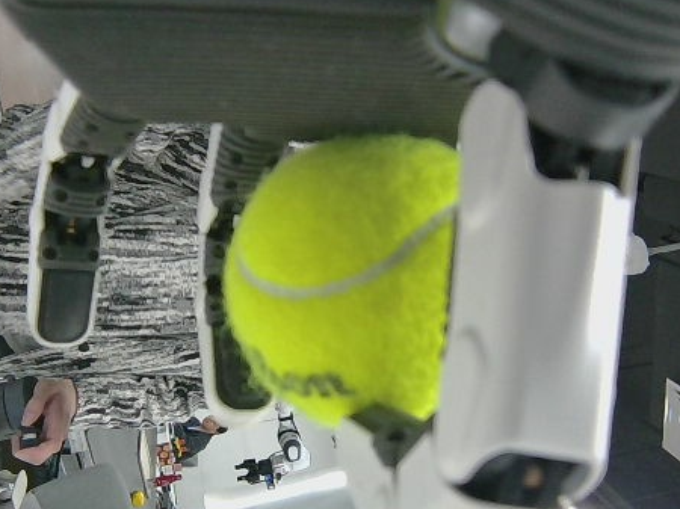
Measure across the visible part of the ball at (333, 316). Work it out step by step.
Actual size: about 4.6 cm
Edges: (324, 425), (350, 137)
Size in the image = sqrt((350 - 324)^2 + (425 - 137)^2) = 289 px
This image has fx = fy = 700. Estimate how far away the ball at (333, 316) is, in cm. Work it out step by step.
Distance from the camera = focal length * actual size / size in the image = 700 * 4.6 / 289 = 11.1 cm
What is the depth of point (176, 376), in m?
1.16
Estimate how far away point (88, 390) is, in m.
1.14
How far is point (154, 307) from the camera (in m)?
1.10
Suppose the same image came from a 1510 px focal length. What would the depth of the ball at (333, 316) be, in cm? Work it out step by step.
Distance from the camera = focal length * actual size / size in the image = 1510 * 4.6 / 289 = 24.0 cm
